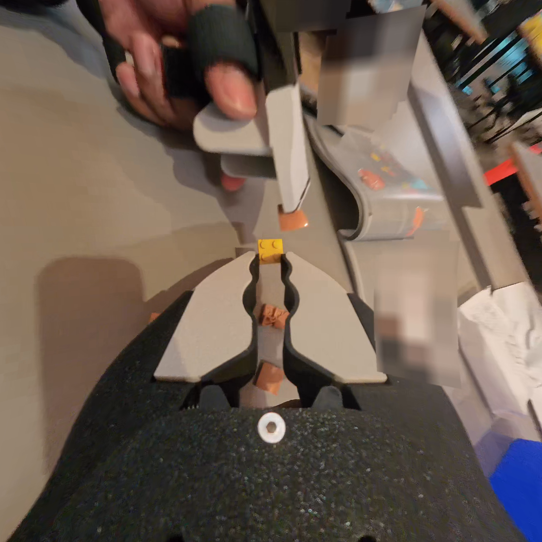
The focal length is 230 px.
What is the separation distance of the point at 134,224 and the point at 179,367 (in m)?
0.12

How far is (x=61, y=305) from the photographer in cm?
12.3

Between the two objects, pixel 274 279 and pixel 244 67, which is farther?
pixel 274 279

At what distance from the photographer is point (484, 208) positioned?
41.8cm

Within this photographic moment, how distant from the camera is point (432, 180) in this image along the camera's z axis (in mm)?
358

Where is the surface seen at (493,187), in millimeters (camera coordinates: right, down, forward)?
(1406, -531, 1439)

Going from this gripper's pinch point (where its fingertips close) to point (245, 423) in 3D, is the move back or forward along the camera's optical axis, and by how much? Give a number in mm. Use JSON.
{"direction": "back", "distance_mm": 94}

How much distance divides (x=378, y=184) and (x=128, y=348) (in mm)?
242

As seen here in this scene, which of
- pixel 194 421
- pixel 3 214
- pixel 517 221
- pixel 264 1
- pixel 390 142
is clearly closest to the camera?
pixel 194 421

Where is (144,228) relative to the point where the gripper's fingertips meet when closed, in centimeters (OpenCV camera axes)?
(-8.4, -1.9, 0.8)

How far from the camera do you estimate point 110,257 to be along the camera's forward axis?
139mm

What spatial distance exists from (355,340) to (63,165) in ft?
0.63

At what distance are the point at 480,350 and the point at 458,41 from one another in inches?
119.77

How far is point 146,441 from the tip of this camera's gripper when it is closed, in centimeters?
11.0

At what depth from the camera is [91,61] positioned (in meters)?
0.17

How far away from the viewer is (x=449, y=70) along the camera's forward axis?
2.10m

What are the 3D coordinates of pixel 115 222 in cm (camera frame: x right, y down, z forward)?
(-9.9, -3.1, 14.6)

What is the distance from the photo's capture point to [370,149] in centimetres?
28.6

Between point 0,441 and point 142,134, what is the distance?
0.19m

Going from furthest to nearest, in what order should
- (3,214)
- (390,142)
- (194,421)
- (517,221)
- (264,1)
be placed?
(517,221) > (390,142) > (3,214) > (264,1) > (194,421)

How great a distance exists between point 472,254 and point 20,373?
49.4cm

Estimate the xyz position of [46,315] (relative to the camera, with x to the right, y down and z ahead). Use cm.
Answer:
(-11.7, 2.3, 11.9)

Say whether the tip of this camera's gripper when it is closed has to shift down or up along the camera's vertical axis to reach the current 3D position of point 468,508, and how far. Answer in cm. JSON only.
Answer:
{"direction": "down", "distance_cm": 5.1}

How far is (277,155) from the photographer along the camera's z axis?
0.11 meters

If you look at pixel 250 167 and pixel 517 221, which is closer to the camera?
pixel 250 167

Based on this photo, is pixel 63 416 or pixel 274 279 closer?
pixel 63 416

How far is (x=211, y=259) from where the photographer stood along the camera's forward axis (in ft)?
0.55
